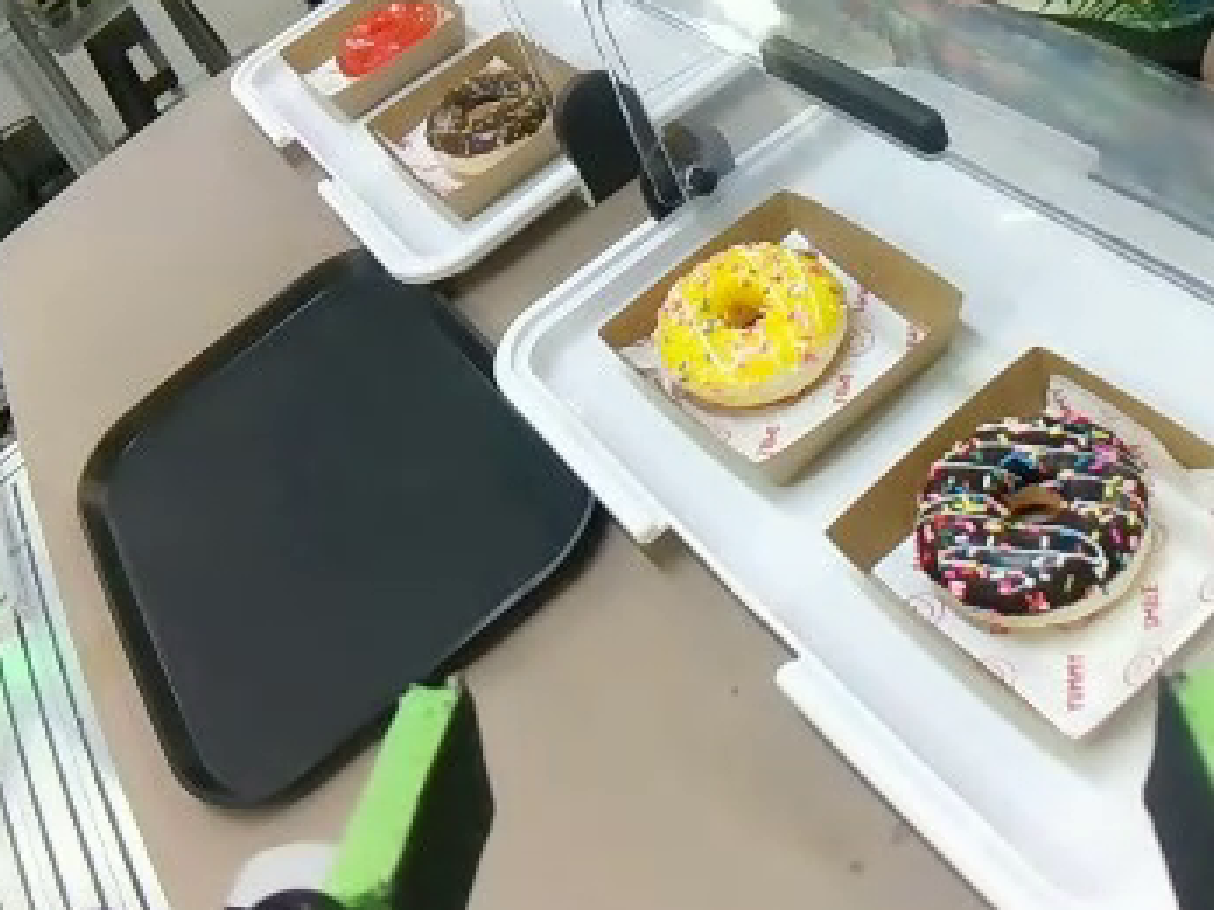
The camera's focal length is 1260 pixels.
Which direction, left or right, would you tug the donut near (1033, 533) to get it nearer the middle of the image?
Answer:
Left.
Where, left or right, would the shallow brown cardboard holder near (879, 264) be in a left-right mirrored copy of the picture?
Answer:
Left.
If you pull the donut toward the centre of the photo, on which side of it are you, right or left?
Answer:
Left.
